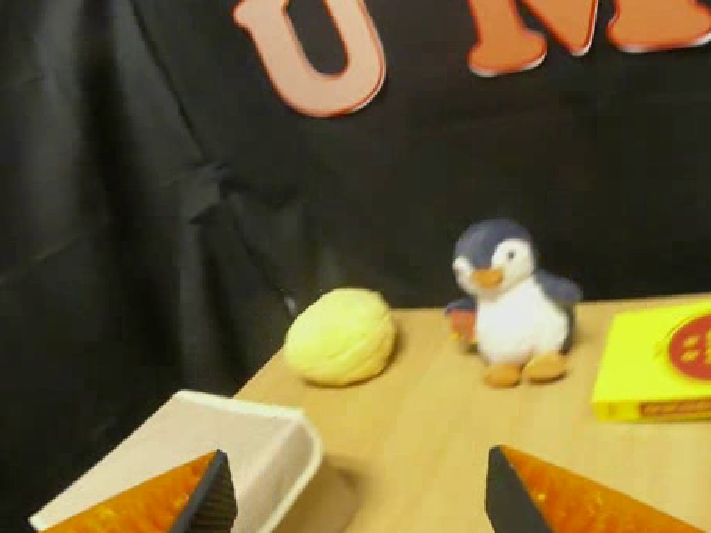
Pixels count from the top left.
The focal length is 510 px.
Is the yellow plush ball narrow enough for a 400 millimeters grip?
yep
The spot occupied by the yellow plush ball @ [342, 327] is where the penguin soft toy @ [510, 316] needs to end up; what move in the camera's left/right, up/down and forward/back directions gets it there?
196 millimeters to the left, 33 millimeters down, 122 millimeters forward
